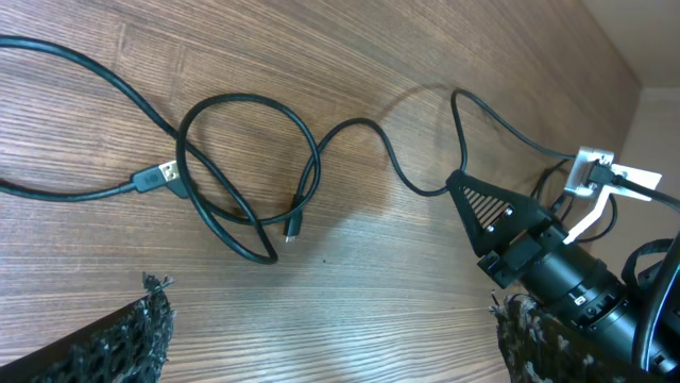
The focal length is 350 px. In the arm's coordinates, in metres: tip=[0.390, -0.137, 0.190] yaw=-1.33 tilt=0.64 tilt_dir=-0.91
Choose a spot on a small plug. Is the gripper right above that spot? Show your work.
Small plug: pixel (293, 222)
Where the gripper would land: (194, 194)
Error right in the picture ~ 0.087 m
Error up in the picture ~ -0.040 m
Picture right, in the arm's axes = (cos(yaw), sin(yaw)) = (cos(-1.33), sin(-1.33)) = (0.238, -0.971)
Picture up, in the arm's axes = (-sin(yaw), cos(yaw)) = (0.971, 0.238)
Move = error right * picture right + error up * picture up = 0.087 * (0.238, -0.971) + (-0.040) * (0.971, 0.238) = (-0.018, -0.094) m
Goal = tip + move = (0.390, -0.137) + (-0.018, -0.094) = (0.372, -0.231) m
Length of the move = sqrt((-0.018)**2 + (-0.094)**2) = 0.096 m
Lined up (within 0.02 m)? 0.096 >= 0.02, so no
